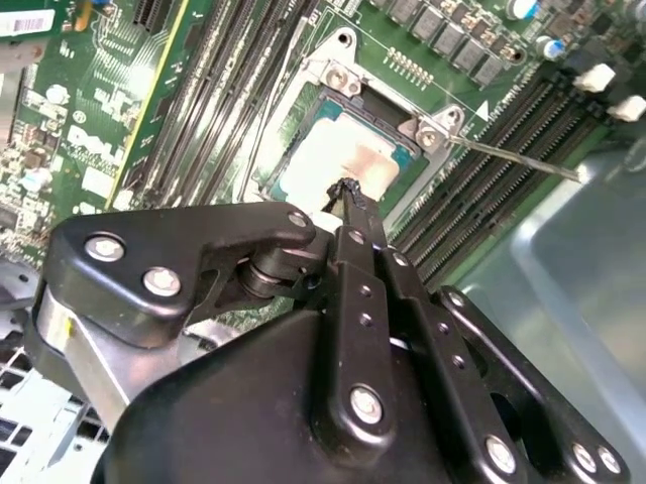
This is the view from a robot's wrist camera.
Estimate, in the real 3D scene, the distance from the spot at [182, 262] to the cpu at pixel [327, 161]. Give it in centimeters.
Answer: 10.9
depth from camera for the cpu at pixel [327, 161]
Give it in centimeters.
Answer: 17.6
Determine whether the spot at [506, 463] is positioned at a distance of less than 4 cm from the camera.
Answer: No.
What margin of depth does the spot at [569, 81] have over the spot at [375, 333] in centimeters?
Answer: 7.0
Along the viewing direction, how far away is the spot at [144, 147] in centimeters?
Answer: 16.6
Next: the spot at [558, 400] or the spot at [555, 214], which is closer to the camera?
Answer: spot at [558, 400]
